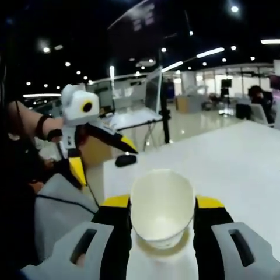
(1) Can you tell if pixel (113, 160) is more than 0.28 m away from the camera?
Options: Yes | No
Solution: Yes
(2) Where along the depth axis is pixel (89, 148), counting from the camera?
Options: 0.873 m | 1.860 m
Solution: 1.860 m
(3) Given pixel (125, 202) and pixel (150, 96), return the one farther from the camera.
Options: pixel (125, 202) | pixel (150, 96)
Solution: pixel (150, 96)
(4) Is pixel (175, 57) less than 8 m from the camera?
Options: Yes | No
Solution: Yes
